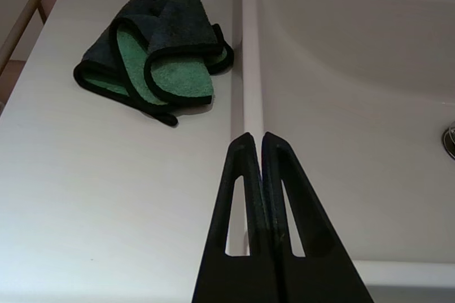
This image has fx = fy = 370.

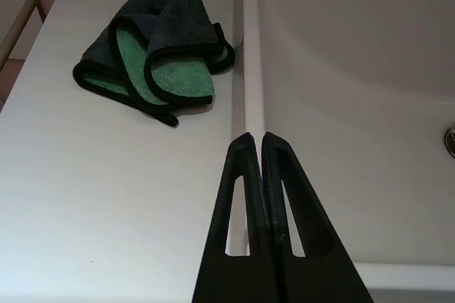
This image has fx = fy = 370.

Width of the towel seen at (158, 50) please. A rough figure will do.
5 inches
